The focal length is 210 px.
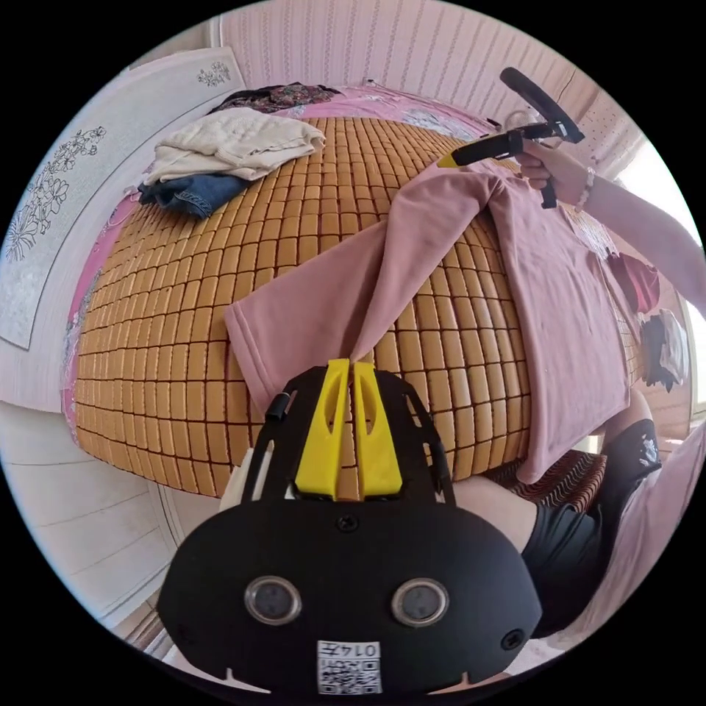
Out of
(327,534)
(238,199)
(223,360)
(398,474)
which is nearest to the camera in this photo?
(327,534)

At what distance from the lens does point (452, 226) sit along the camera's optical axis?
0.740 ft

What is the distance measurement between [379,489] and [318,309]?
0.548 ft

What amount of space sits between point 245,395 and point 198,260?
0.597 feet

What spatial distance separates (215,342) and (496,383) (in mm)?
293

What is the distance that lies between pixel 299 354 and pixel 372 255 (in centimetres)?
12.8

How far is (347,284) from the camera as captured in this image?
0.199 m

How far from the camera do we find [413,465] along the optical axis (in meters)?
0.066

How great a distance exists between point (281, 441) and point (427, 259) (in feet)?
0.756

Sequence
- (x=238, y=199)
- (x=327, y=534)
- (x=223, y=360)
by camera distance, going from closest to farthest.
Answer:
1. (x=327, y=534)
2. (x=223, y=360)
3. (x=238, y=199)

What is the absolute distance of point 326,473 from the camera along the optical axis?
0.063m

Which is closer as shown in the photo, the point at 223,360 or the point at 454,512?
the point at 454,512

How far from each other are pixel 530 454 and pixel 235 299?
0.382m

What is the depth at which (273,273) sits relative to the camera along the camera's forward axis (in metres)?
0.196

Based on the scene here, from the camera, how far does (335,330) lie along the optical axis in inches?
7.49

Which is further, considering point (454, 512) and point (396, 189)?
point (396, 189)

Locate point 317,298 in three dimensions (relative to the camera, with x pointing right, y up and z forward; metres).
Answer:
(-0.038, 0.059, 0.194)

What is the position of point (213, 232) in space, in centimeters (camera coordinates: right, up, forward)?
(-19.0, 16.9, 20.4)

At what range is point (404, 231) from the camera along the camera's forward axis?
21.6 cm

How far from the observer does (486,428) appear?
0.181 meters

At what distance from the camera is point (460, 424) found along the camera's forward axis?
0.588 ft

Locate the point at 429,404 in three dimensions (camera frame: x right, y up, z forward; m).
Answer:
(0.068, -0.042, 0.181)

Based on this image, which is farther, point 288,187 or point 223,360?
point 288,187
